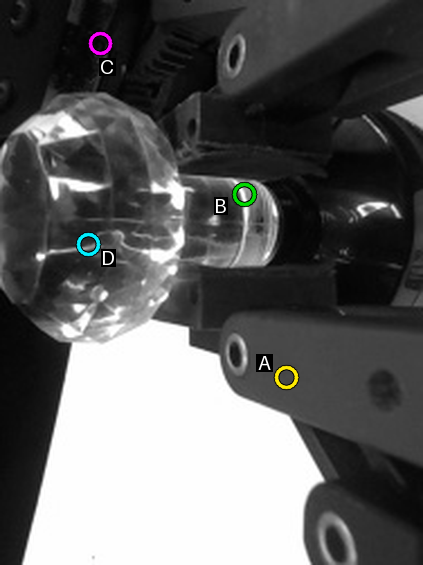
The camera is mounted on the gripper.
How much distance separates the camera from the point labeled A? It's about 6.4 centimeters away.
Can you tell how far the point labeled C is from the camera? Its depth is about 11.8 centimeters.
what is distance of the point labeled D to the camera Close to 7.4 centimeters.
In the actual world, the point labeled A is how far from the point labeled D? Close to 3.5 centimeters.
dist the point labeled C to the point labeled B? Close to 6.1 centimeters.
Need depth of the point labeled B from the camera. About 9.2 centimeters.
